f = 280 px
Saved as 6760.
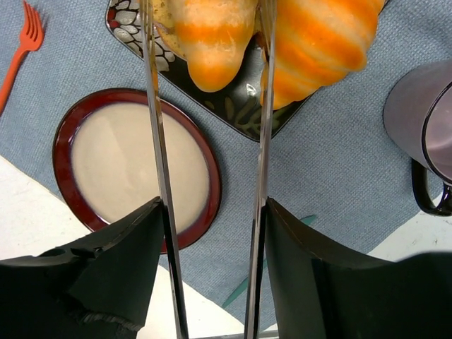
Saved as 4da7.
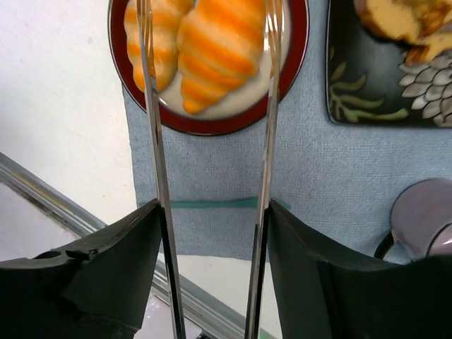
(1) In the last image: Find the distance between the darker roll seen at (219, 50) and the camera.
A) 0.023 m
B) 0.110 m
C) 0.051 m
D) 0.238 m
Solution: D)
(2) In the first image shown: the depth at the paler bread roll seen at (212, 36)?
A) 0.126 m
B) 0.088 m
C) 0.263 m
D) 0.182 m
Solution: D)
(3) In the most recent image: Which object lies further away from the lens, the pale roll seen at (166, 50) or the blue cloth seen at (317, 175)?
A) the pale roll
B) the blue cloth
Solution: B)
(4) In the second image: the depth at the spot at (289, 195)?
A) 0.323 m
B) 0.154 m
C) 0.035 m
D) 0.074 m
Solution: A)
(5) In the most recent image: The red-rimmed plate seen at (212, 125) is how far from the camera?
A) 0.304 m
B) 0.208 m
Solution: A)
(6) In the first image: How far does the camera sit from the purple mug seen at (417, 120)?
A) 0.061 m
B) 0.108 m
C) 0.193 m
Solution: C)
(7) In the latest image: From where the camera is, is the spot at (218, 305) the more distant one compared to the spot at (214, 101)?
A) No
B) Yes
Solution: B)
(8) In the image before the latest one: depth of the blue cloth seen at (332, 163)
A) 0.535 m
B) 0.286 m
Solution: B)
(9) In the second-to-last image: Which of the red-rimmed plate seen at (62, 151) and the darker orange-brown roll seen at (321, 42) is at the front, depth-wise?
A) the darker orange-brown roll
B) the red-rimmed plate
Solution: A)
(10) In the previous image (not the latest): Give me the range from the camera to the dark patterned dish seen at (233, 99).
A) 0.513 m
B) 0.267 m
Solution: B)
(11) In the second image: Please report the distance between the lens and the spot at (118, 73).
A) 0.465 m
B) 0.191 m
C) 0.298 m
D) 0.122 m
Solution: C)
